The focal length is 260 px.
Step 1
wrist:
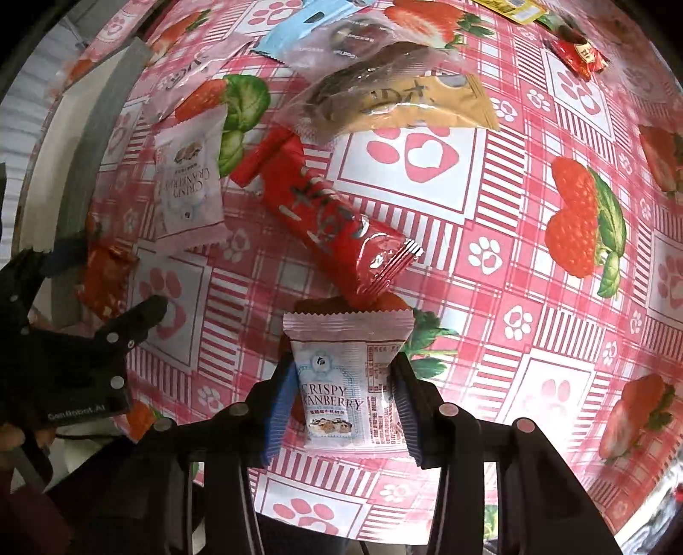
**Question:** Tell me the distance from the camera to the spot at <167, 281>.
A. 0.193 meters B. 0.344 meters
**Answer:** A

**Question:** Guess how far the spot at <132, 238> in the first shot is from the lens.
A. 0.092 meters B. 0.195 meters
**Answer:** B

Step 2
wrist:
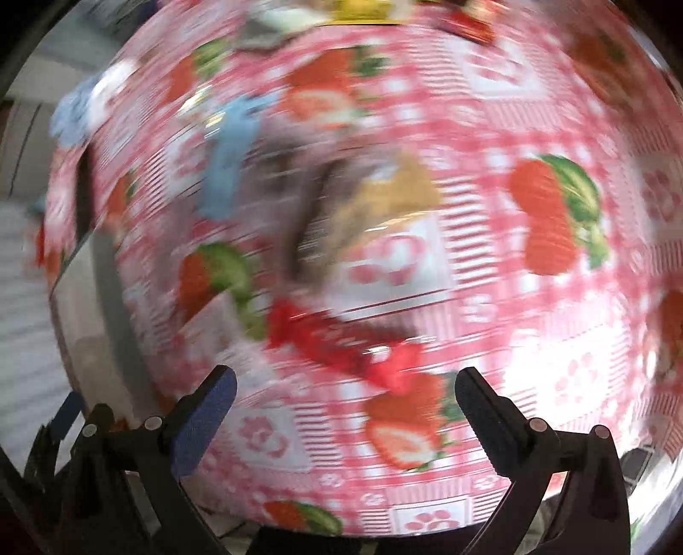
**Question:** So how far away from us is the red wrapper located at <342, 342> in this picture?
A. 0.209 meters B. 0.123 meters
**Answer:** A

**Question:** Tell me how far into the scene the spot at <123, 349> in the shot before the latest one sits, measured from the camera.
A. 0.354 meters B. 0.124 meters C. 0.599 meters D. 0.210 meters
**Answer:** B

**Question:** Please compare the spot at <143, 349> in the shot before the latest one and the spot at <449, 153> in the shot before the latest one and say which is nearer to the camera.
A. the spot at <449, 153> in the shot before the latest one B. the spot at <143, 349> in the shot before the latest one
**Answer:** A

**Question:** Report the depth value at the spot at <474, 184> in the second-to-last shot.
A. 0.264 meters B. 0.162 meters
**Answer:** B

